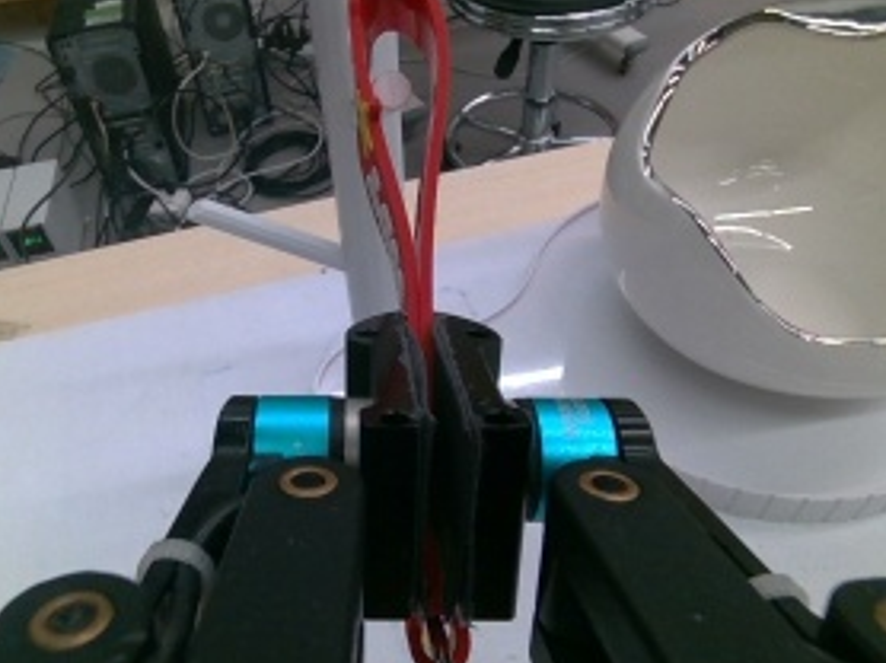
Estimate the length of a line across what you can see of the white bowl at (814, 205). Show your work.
True span ≈ 12.5 cm
Edge pixels: (814, 4), (814, 393)
Span in the image = 393 - 4 = 389 px
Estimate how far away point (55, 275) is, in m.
0.379
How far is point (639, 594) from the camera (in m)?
0.057
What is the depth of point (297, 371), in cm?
29.3
